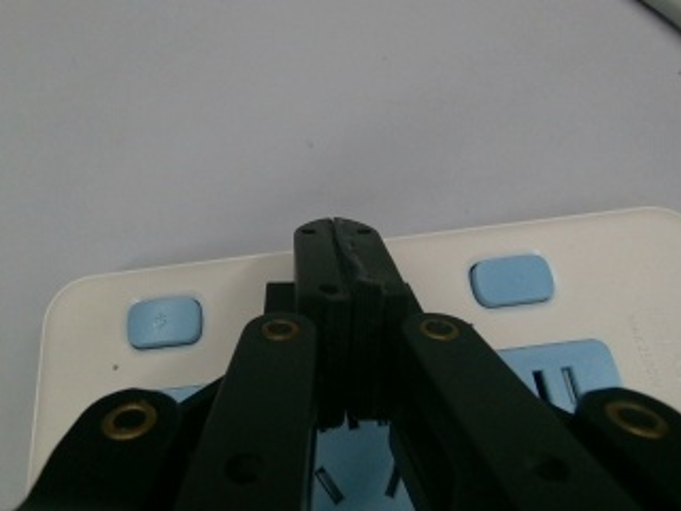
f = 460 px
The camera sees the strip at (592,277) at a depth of 12 centimeters.
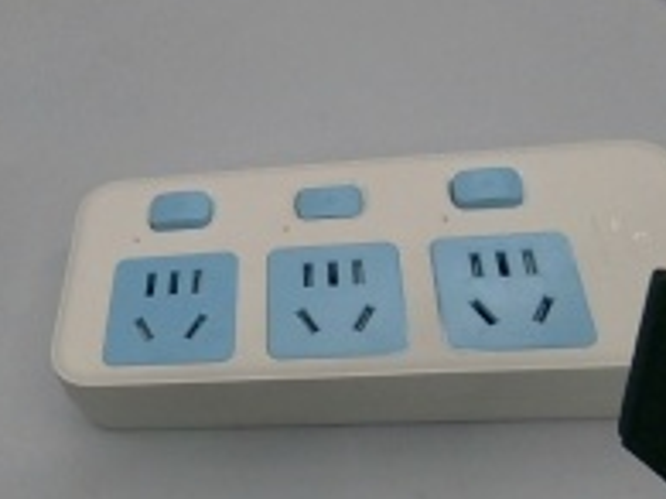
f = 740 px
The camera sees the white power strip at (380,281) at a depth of 19 centimeters.
